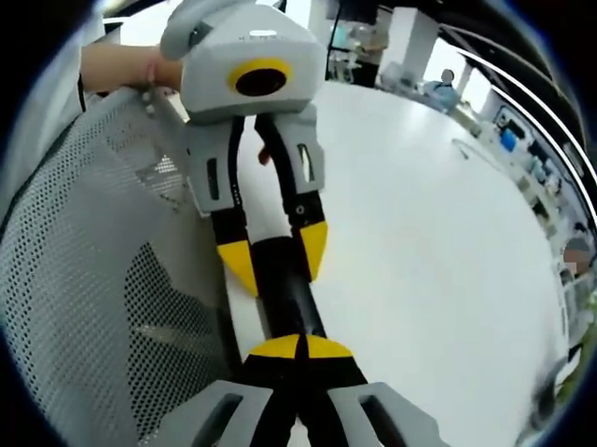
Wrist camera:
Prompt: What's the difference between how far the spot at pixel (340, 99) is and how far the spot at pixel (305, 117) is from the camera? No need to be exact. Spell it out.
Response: Twelve inches.

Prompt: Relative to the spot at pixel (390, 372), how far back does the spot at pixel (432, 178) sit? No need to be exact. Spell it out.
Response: Six inches.

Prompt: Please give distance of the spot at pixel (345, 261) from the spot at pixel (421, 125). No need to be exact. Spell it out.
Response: Twenty-one inches.

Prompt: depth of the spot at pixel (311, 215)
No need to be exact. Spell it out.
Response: Five inches.

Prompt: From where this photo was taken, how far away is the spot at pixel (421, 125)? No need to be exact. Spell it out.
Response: Seventeen inches.

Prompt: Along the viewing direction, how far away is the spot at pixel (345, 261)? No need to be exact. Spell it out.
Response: Seven inches.

